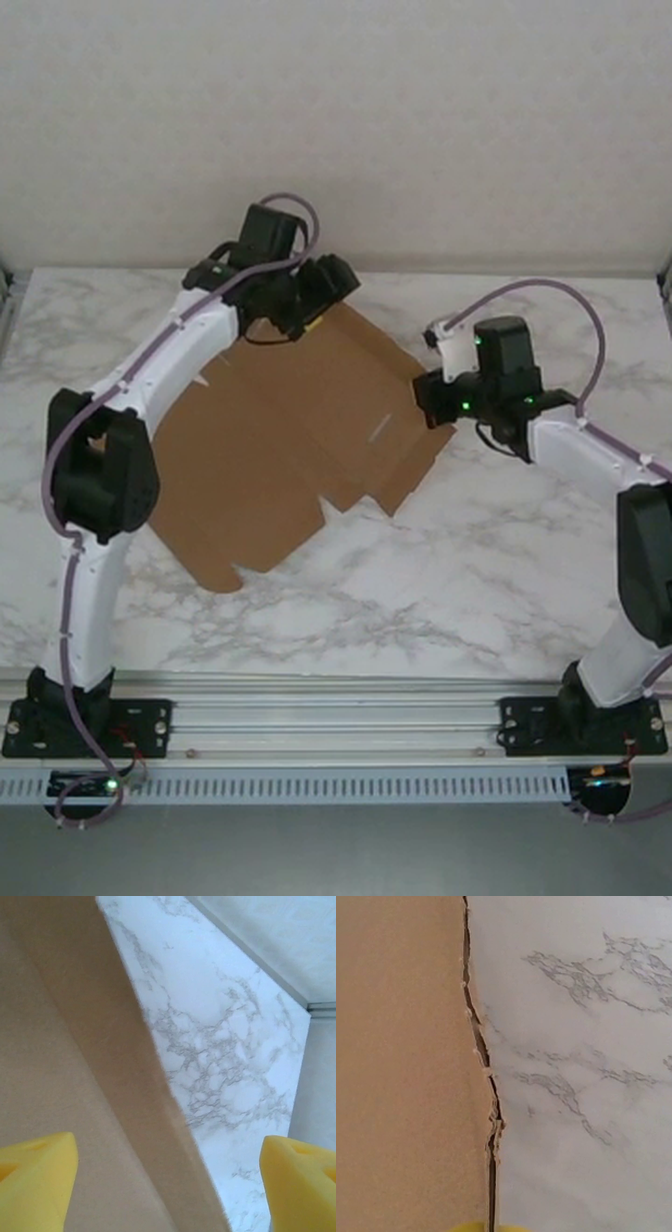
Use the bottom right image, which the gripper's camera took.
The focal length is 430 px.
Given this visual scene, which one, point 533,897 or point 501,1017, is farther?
point 533,897

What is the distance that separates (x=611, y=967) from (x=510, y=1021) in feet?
0.246

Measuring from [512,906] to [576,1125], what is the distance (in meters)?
0.179

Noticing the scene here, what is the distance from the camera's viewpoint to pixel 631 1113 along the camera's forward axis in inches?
9.17

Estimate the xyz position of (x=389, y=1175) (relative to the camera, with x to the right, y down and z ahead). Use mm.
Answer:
(-60, 58, 220)

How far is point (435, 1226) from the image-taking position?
0.201m

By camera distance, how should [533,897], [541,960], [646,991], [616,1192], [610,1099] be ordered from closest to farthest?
1. [616,1192]
2. [610,1099]
3. [646,991]
4. [541,960]
5. [533,897]

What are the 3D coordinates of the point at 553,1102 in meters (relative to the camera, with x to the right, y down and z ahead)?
(0.028, 0.022, 0.243)

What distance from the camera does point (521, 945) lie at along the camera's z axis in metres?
0.304

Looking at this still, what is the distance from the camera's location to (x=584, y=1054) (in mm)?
255

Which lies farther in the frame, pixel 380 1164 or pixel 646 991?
pixel 646 991

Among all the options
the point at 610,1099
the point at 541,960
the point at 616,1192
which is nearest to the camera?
the point at 616,1192

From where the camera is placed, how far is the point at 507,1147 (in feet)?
0.766

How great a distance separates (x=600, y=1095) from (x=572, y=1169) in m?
0.045

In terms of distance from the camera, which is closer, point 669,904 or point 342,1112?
point 342,1112

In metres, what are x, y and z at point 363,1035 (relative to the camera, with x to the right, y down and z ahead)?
(-0.088, -0.017, 0.265)

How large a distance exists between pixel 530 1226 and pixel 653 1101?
0.095m

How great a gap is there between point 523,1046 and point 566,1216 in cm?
10.3

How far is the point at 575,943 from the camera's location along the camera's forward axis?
0.297 m

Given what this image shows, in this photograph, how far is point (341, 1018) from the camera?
27.9cm

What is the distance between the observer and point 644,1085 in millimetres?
240

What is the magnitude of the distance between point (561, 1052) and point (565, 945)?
0.278ft

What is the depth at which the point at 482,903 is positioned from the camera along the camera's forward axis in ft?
1.086
